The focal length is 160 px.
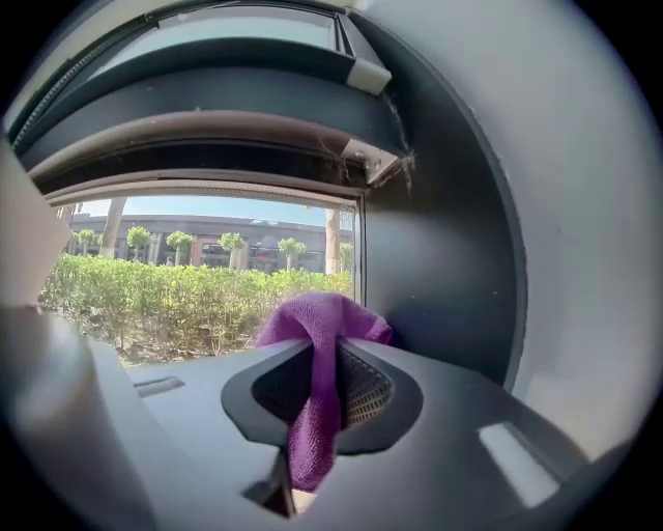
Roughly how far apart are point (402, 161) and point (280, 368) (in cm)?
16.0

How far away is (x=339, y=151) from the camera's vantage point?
132 millimetres

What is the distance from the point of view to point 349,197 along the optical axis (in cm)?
15.9

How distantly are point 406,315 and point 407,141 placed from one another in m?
0.137

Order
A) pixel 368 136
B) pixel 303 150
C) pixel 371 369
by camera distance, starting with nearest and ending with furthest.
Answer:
pixel 371 369
pixel 368 136
pixel 303 150

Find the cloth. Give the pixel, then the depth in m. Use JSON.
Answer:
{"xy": [319, 341], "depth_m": 0.096}

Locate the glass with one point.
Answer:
(197, 275)

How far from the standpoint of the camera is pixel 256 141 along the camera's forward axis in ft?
0.374

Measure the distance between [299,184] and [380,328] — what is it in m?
0.142

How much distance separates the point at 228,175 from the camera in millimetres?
118

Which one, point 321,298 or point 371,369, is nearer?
point 371,369

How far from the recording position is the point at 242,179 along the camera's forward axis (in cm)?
12.5

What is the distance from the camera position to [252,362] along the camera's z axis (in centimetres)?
6.0

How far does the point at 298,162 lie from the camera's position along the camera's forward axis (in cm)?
13.0

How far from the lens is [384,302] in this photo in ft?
0.408

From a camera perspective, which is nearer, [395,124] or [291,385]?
[291,385]

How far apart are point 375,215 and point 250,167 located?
122 mm

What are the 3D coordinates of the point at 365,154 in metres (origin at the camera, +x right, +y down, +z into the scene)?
(0.033, -0.098, 0.126)

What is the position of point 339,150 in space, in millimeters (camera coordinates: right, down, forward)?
(10, -104, 132)
